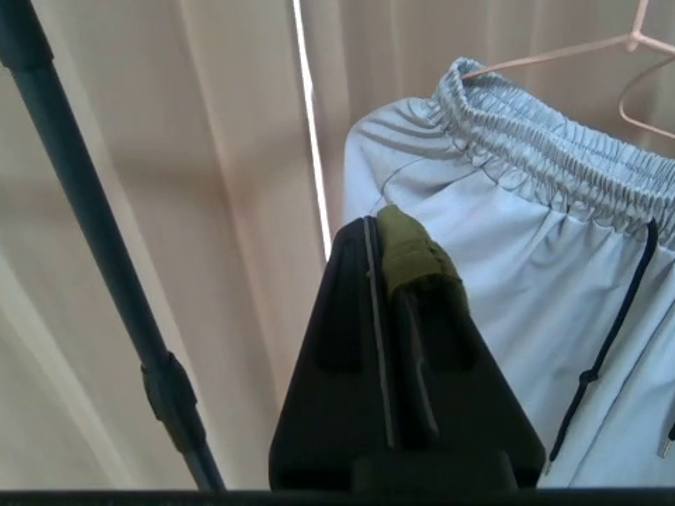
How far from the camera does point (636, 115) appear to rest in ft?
1.875

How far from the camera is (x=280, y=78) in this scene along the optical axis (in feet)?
1.678

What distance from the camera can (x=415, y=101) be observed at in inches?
13.11

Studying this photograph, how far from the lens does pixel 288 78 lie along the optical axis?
51.2 centimetres

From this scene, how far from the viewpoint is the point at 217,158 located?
551 millimetres

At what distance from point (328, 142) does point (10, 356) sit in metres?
0.592

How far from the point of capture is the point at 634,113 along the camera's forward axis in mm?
569

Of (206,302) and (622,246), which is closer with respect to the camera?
(622,246)

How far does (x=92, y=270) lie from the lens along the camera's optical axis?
0.626 m

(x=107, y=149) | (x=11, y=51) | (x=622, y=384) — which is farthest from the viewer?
(x=107, y=149)

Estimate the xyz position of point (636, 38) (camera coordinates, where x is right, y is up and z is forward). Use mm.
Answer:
(347, 250, 520)

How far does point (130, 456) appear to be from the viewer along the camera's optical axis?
2.802 feet

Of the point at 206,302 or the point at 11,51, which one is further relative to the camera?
the point at 206,302

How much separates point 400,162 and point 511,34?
270 millimetres

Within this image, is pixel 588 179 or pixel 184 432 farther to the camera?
pixel 184 432

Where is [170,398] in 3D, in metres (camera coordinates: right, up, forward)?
(-0.124, -0.108, 0.336)

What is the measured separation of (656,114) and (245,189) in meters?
0.533

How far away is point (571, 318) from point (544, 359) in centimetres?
5.0

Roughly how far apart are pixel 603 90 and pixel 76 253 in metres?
0.714

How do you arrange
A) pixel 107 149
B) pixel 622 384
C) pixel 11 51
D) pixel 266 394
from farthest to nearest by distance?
pixel 266 394 → pixel 107 149 → pixel 622 384 → pixel 11 51

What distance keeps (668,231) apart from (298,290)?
504 millimetres

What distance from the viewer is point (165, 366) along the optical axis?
329mm

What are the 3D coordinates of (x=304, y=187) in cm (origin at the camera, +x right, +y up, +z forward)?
(-4.3, 8.3, 58.1)
